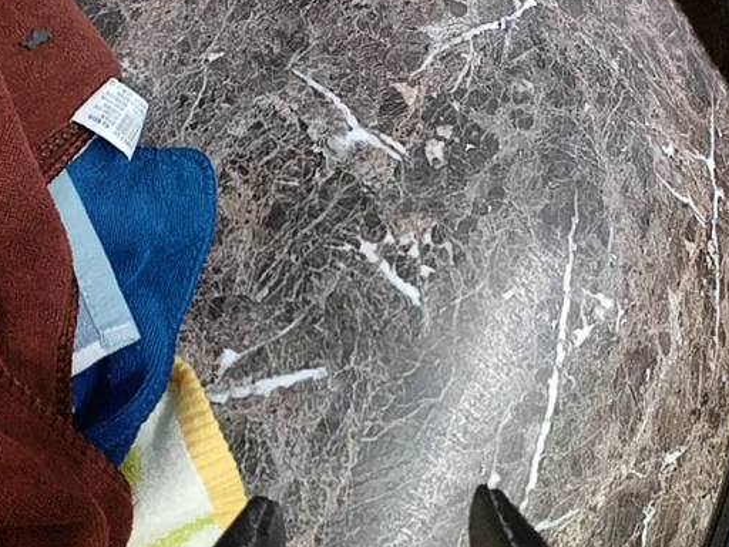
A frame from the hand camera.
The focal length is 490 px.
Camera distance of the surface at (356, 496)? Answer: 19.8 cm
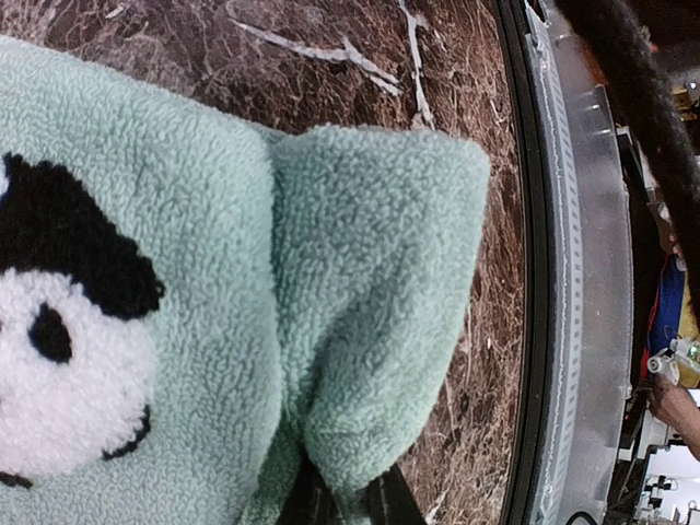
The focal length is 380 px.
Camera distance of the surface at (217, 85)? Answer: 9.1 cm
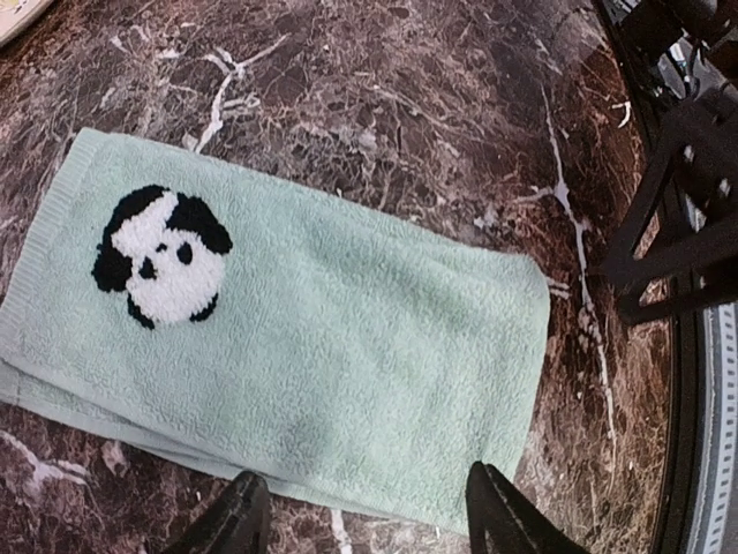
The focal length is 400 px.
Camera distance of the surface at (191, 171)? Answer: 15.9 cm
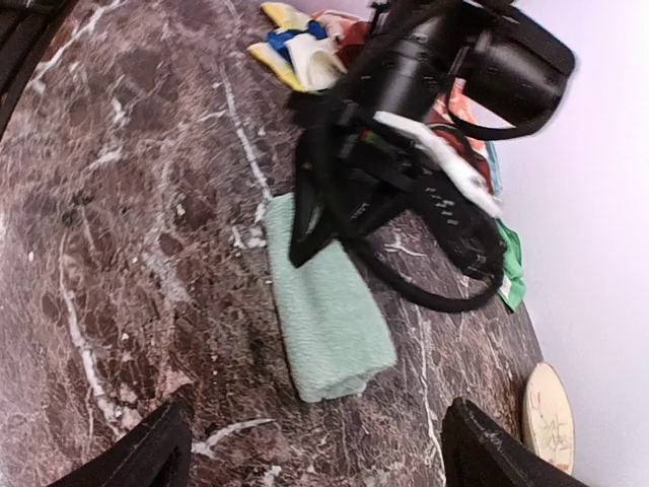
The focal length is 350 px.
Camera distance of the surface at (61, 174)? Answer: 17.9 cm
